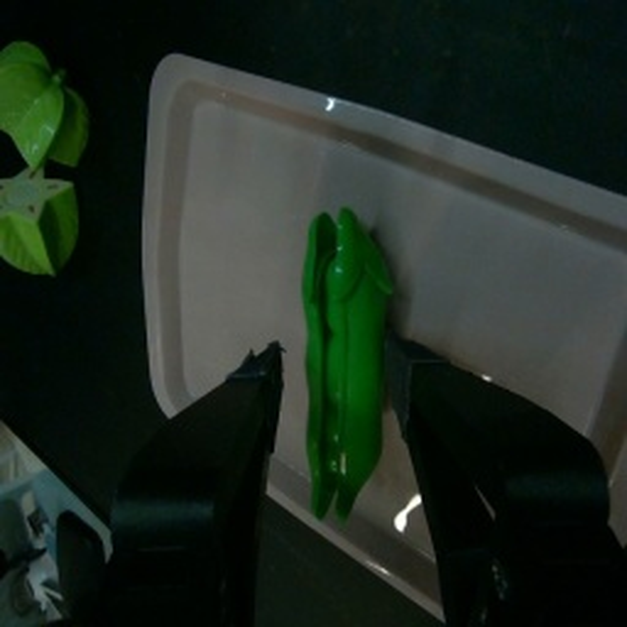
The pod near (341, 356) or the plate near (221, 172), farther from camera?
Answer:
plate
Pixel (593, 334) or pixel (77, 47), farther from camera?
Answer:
pixel (77, 47)
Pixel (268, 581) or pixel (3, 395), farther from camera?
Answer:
pixel (3, 395)
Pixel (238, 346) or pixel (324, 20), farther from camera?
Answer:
pixel (238, 346)
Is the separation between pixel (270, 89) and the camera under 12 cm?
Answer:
No
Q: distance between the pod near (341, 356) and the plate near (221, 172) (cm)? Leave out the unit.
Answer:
9.5
